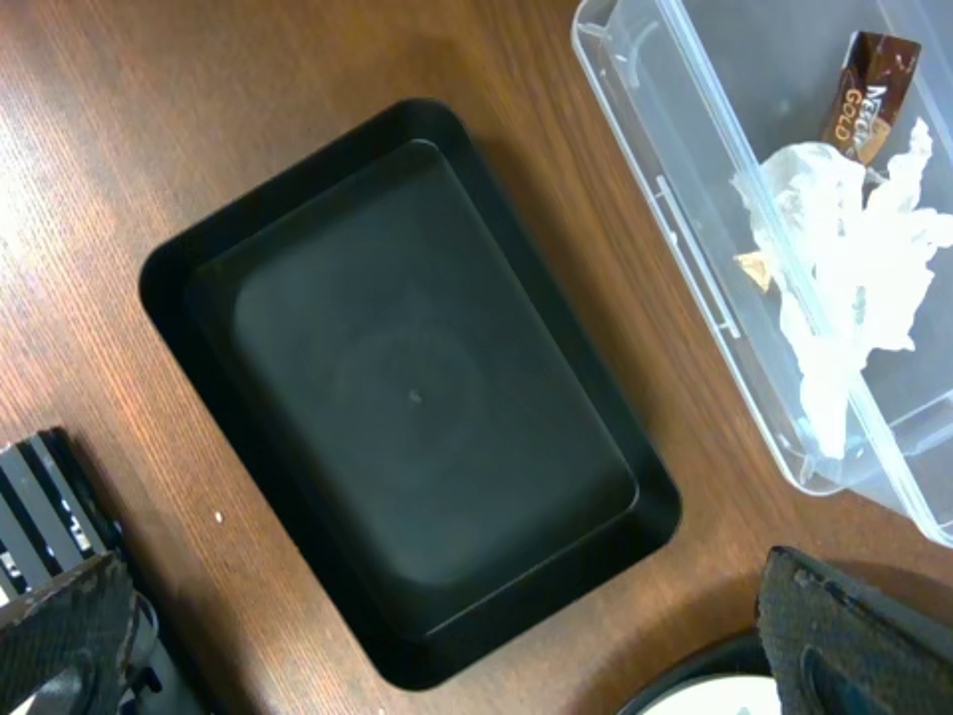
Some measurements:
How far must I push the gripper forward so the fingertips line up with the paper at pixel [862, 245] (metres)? 0.261 metres
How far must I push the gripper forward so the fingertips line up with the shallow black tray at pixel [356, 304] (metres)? 0.271 metres
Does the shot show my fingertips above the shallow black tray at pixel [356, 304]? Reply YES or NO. NO
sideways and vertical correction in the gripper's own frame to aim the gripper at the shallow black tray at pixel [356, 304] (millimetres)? 55 millimetres to the left, 61 millimetres down
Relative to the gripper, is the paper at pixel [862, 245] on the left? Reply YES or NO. NO
